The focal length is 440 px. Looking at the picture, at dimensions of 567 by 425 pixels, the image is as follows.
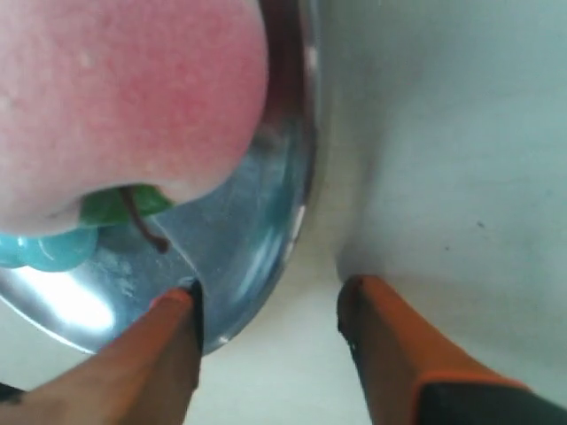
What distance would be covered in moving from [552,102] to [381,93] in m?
0.037

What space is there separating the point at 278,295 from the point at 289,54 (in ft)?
0.277

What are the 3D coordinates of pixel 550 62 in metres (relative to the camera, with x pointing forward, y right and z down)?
(0.091, 0.055, -0.027)

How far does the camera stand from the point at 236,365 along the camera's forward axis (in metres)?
0.183

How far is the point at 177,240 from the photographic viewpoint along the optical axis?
15.3 cm

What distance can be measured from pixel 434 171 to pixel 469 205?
12mm

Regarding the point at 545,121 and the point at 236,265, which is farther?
the point at 236,265

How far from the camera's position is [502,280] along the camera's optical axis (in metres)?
0.112

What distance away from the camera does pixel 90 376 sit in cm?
7.1

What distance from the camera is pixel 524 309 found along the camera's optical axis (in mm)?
112

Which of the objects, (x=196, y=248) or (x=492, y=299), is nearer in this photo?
(x=492, y=299)

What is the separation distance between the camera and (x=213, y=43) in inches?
3.30

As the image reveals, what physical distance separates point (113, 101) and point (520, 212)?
9.3 cm

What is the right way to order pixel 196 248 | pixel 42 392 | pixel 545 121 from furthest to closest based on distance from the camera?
pixel 196 248 → pixel 545 121 → pixel 42 392

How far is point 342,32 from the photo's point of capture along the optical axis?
0.110m

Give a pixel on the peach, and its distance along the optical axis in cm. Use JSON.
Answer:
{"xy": [125, 98], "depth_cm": 7.7}

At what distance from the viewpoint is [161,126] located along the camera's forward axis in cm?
8.2

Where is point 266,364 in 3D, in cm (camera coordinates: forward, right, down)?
(17.3, -0.6, 6.7)
